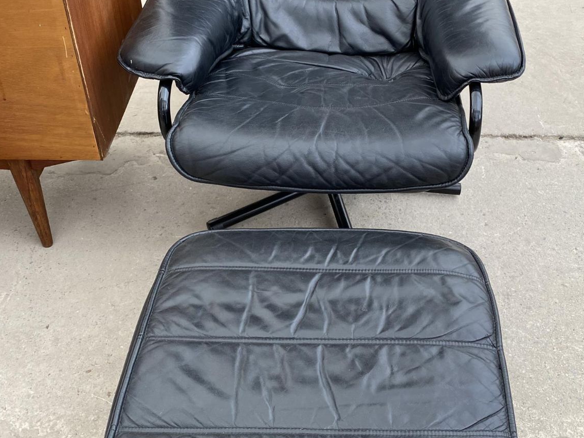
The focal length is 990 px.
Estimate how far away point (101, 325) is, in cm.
180.5
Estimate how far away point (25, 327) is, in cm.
180.2
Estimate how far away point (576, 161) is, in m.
2.171
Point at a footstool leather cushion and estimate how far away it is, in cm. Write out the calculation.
Position in the image: (314, 398)
Endpoints: (112, 409), (507, 392)
Span in the image = √((507 − 112)² + (409 − 392)²) = 395 px
Physical span ≈ 52.1 cm
Depth = focal length × physical span ÷ span in the image = 990 × 52.1 ÷ 395 = 130.6 cm
